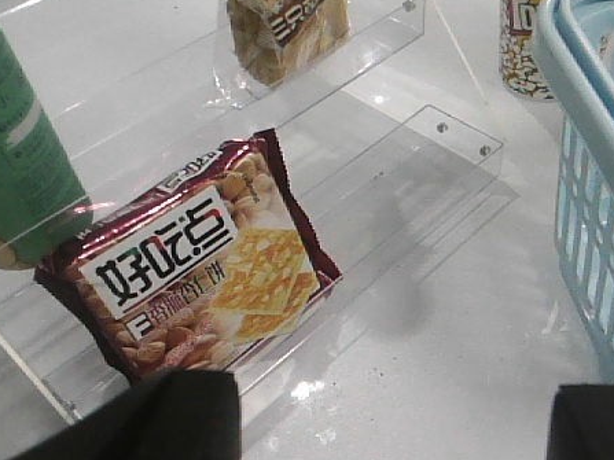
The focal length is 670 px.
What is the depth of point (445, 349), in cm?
43.8
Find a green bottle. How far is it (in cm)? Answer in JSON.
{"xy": [25, 201], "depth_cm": 33.2}
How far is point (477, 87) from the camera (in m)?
0.61
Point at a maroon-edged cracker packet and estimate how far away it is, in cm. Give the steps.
Pixel: (205, 269)
Endpoints: (94, 338), (301, 209)
Span in pixels = √((301 - 94)² + (338 - 209)²) = 244 px
Actual span ≈ 13.7 cm
Depth = focal length · actual span / span in pixels = 670 · 13.7 / 244 = 37.6 cm
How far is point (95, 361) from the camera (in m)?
0.44
